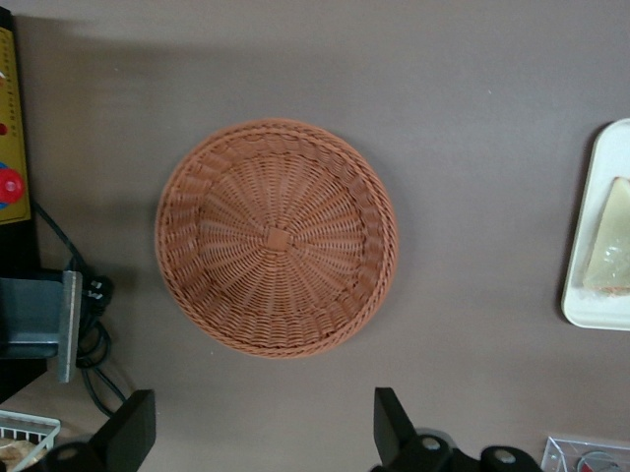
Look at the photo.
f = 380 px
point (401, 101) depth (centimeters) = 46.8
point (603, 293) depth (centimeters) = 49.8
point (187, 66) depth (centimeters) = 47.3
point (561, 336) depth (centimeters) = 51.7
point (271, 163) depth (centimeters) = 47.7
